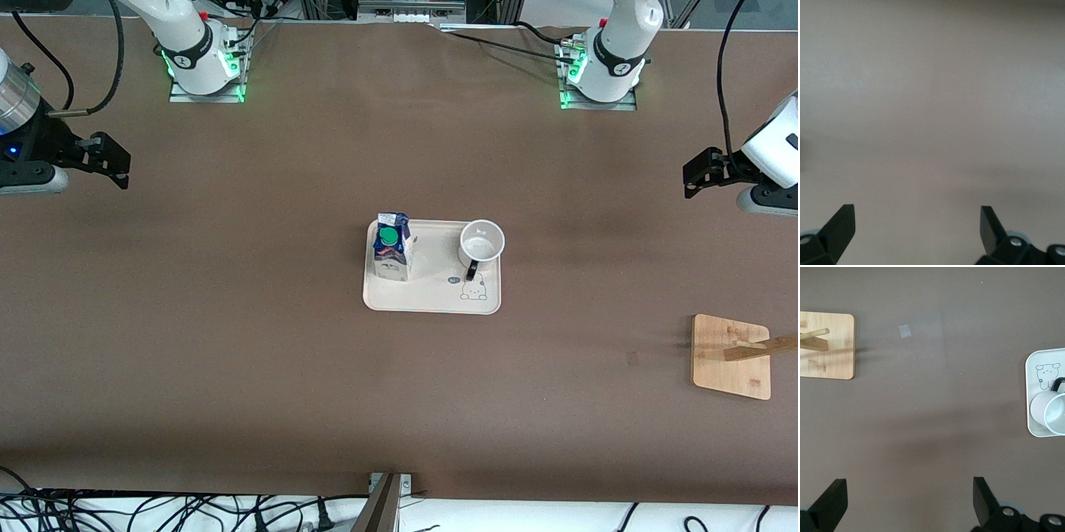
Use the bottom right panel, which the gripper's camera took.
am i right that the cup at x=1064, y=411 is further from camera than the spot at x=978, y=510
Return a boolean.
True
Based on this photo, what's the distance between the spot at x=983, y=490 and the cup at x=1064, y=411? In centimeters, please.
Around 52.5 centimeters, point to point.
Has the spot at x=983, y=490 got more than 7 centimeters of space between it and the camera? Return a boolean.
True
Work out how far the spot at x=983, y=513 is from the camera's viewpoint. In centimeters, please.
Roughly 12.1 centimeters.
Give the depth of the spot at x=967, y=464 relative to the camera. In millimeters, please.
Looks like 574 millimeters.
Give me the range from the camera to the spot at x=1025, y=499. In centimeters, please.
I'd say 58.7 centimeters.
